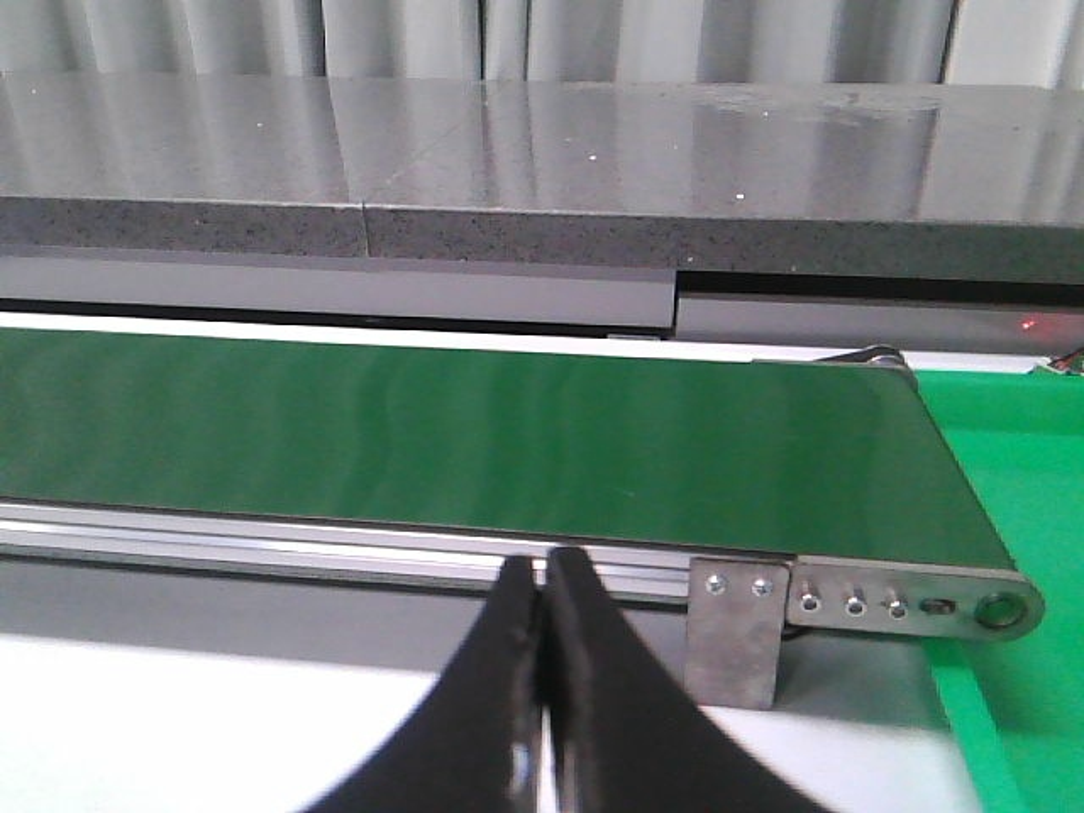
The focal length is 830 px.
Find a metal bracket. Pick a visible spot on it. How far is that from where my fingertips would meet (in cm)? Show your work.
Where the fingertips would meet: pixel (558, 615), depth ≈ 11.7 cm
Metal bracket: pixel (735, 593), depth ≈ 29.6 cm
Forward = object depth - fingertip depth = 29.6 - 11.7 = 17.9 cm
Right of the fingertips ≈ 6.7 cm
Down from the fingertips ≈ 4.1 cm
Distance = √(forward² + right² + down²) = √(17.9² + 6.7² + 4.1²) = 19.5 cm
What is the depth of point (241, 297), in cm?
65.0
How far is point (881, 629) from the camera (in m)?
0.29
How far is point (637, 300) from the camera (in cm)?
60.7
